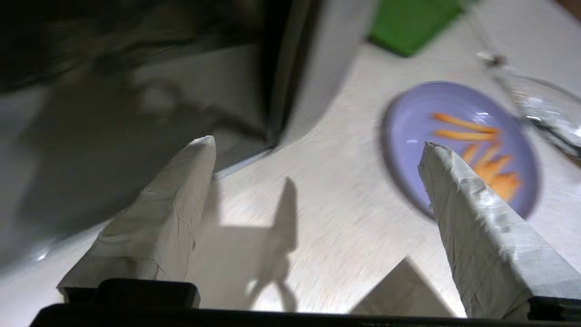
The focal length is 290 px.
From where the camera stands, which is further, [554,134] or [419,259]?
[554,134]

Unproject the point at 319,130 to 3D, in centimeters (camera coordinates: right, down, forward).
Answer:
(3.1, -3.9, 33.5)

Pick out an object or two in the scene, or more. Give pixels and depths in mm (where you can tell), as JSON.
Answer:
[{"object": "flat green tray", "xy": [411, 22], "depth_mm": 446}, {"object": "clear glass lid", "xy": [544, 109]}]

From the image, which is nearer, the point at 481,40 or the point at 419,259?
the point at 419,259

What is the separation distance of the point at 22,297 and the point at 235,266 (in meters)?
0.169

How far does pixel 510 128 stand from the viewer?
15.54 inches

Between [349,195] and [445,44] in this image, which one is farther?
[445,44]

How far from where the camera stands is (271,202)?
0.960 ft

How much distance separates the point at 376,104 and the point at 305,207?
0.165 metres

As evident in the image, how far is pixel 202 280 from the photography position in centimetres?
25.7

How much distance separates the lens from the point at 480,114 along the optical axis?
1.315 ft

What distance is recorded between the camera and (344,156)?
326 millimetres

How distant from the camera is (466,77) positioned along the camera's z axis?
1.424ft

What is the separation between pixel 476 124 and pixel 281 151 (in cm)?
27.9

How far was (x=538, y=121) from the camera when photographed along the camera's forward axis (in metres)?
0.428

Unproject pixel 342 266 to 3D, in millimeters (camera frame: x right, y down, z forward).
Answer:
(48, 97, 280)

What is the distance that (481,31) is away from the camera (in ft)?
1.570

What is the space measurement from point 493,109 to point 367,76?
0.603ft
